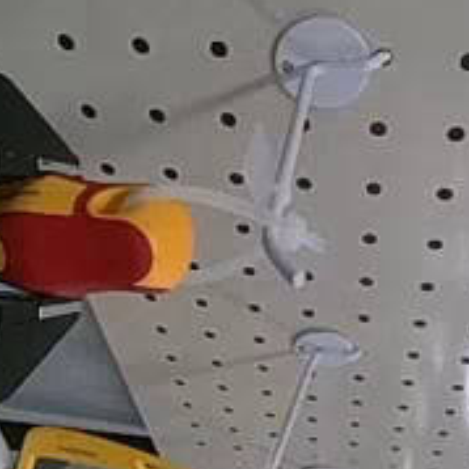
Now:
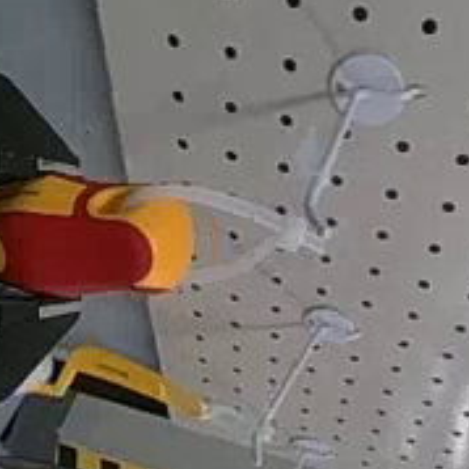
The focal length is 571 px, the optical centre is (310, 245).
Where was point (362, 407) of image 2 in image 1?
[377, 427]
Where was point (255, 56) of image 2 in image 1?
[172, 45]
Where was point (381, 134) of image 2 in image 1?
[348, 118]
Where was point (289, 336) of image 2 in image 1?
[280, 366]
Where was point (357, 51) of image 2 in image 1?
[301, 15]
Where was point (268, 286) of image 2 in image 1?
[246, 317]
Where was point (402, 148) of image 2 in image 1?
[377, 130]
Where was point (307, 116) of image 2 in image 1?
[252, 111]
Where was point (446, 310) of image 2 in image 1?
[457, 311]
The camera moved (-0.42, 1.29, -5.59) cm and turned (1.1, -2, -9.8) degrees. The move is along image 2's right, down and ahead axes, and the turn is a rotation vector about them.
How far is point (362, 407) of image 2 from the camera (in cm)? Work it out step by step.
Match in image 1: (377, 427)
Lens distortion: small
Without the rotation = (377, 427) rotated by (-1.1, 2, 9.8) degrees = (364, 450)
Shift in y = 450 − 407 = 43 px
Pixels from centre = 450 − 245 = 205 px
Depth = (focal length × move down − pixels from centre × move ahead) ÷ shift = (571 × 1.29 − 205 × (-5.59)) ÷ 43 = (736.59 − (-1145.95)) ÷ 43 = 1882.54 ÷ 43 = 43.8 cm
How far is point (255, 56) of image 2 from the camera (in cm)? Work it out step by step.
Match in image 1: (172, 45)
Lens distortion: small
Without the rotation = (172, 45) rotated by (-1.1, 2, 9.8) degrees = (228, 40)
Shift in x = 228 − 255 = -27 px
Pixels from centre = 228 − 310 = -82 px
Depth = (focal length × move right − pixels from centre × move ahead) ÷ shift = (571 × (-0.42) − (-82) × (-5.59)) ÷ (-27) = (-239.82 − 458.38) ÷ (-27) = -698.2 ÷ (-27) = 25.9 cm
